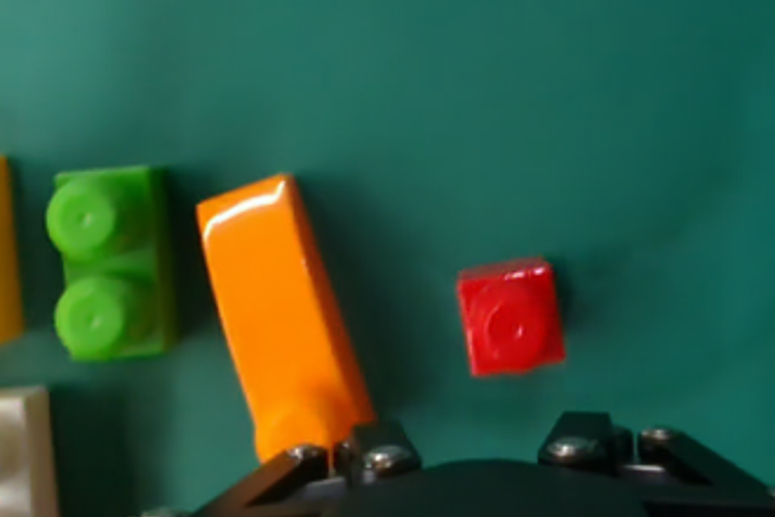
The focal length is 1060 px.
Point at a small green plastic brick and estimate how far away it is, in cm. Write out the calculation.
Pixel: (109, 207)
Edges: (104, 169), (118, 359)
Span in pixels = sqrt((118 - 104)^2 + (359 - 169)^2) = 191 px
True span: about 6.2 cm
Depth = focal length * true span / span in pixels = 1060 * 6.2 / 191 = 34.4 cm
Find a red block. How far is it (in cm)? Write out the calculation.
Pixel: (510, 306)
Edges: (503, 264), (519, 371)
Span in pixels = sqrt((519 - 503)^2 + (371 - 264)^2) = 108 px
True span: about 3.5 cm
Depth = focal length * true span / span in pixels = 1060 * 3.5 / 108 = 34.4 cm
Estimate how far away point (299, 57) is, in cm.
37.8
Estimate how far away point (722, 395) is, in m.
0.382
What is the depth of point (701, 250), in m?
0.382
